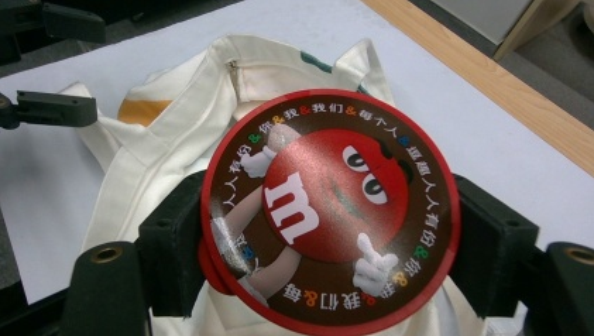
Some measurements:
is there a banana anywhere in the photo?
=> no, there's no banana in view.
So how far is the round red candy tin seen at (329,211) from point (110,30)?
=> 161.3 centimetres
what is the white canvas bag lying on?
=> a white tabletop
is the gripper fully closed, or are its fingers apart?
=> open, with its fingers apart
